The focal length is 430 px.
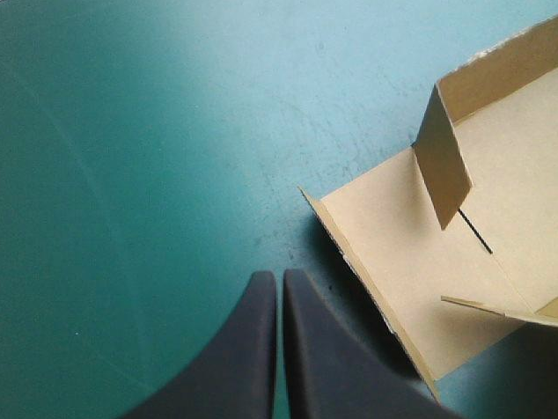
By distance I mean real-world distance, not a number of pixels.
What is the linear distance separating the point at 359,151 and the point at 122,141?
0.24 metres

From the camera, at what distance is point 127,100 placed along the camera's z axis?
448 millimetres

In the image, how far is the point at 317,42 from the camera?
0.45m

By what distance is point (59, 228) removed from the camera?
0.42 metres

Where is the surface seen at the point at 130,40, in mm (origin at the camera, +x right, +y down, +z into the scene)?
(-161, -184, 466)

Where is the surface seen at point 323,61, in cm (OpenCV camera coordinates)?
(4.6, -15.4, 44.7)

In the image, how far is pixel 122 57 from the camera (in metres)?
0.46

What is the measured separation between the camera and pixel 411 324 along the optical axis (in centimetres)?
38.2

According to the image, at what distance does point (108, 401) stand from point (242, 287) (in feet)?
0.48

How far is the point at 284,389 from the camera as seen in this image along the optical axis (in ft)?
1.24

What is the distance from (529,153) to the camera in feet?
1.32

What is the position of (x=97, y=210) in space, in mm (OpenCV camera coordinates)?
(-175, 1, 421)

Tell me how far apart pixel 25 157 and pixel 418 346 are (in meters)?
0.41

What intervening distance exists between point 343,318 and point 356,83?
231 millimetres

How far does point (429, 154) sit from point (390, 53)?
13.6 centimetres

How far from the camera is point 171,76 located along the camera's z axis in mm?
453

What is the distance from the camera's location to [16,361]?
39.1 cm

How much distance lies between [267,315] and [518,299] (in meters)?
0.35
